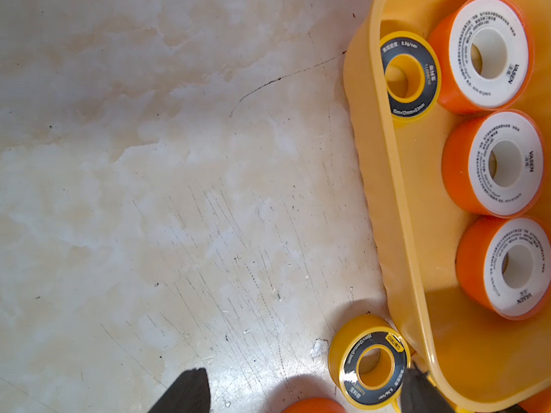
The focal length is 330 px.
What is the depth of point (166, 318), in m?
0.200
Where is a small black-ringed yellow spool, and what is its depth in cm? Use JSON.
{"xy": [367, 336], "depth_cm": 21.8}
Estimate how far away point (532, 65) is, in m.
0.233
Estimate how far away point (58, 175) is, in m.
0.181
